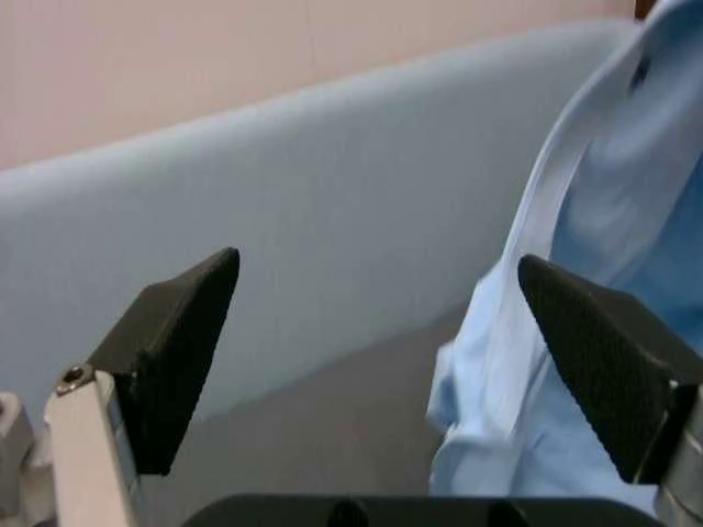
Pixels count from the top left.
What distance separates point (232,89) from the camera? 63.6 centimeters
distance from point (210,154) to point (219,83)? 12.6 centimeters
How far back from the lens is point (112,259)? 55.5 centimeters
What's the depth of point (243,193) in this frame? 59.0 centimeters
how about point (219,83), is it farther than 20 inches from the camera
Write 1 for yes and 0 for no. 1
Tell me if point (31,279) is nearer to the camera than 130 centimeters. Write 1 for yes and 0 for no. 1
